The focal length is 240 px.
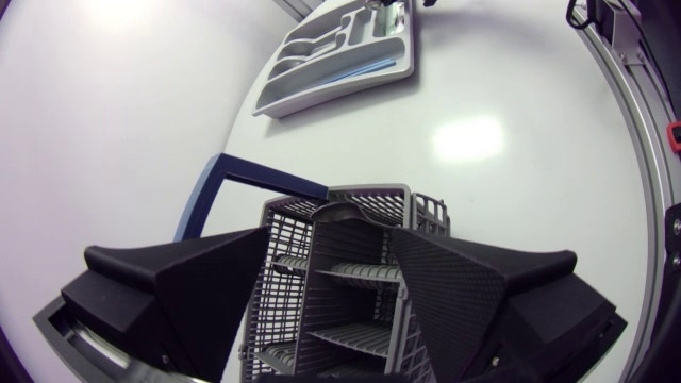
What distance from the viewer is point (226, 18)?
2.430ft

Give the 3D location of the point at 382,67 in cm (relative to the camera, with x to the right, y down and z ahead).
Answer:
(8.6, -17.5, 36.5)

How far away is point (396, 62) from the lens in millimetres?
352

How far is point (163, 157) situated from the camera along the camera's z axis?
561 mm

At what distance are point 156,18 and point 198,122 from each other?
42.4 cm

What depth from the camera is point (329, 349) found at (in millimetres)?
174

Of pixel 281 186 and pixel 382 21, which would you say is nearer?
pixel 281 186

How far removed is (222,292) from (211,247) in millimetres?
16

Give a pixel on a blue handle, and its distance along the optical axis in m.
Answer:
[266, 175], 0.145 m

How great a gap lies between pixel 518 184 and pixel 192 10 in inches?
40.34

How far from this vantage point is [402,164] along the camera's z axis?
28.5 centimetres

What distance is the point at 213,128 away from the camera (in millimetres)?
695

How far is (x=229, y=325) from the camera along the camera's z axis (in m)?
0.066

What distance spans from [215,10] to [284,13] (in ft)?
1.262

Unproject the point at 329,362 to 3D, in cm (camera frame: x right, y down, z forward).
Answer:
(-0.1, 17.2, 17.0)

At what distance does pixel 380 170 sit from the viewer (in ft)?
0.994

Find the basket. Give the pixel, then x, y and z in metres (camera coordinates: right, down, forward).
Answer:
[366,197], at (0.027, 0.018, 0.178)

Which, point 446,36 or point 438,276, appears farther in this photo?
point 446,36

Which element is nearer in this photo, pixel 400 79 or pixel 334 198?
pixel 334 198
